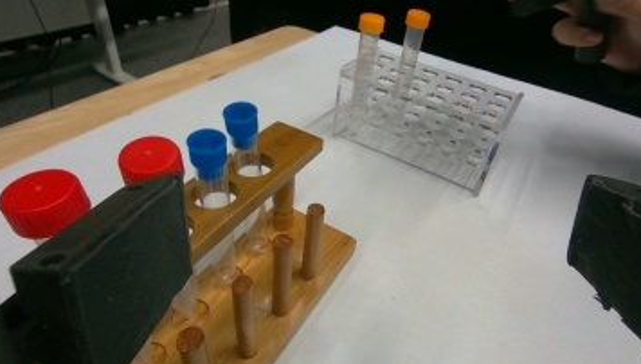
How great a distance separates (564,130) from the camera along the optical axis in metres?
0.446

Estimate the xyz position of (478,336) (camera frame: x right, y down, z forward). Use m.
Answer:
(0.098, 0.095, 0.238)

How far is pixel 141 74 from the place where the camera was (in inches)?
70.99

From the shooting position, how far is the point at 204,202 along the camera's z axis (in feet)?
0.610

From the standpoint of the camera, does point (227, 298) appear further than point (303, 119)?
No

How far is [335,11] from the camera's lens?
4.202ft

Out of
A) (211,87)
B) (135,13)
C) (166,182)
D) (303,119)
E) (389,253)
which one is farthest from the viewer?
(135,13)

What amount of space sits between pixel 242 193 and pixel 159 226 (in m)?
0.122

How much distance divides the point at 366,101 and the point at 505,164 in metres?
0.155

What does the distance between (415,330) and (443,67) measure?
0.432m

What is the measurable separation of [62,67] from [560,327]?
6.948 ft

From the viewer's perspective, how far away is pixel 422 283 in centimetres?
26.6

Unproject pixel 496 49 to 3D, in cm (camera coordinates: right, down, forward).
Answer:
(42.5, -32.0, 91.4)

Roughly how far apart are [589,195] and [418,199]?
0.259 metres

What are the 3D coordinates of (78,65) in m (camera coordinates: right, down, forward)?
(-1.098, -0.529, 1.817)

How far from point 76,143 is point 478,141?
1.156ft

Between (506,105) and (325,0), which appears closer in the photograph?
(506,105)

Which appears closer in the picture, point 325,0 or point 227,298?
point 227,298

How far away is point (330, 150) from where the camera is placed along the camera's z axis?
14.98 inches

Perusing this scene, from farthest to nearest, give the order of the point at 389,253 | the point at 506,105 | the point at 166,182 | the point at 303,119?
the point at 303,119
the point at 506,105
the point at 389,253
the point at 166,182

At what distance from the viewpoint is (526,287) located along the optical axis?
268 millimetres

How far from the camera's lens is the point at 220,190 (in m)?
0.183

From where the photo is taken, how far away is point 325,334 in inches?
9.20
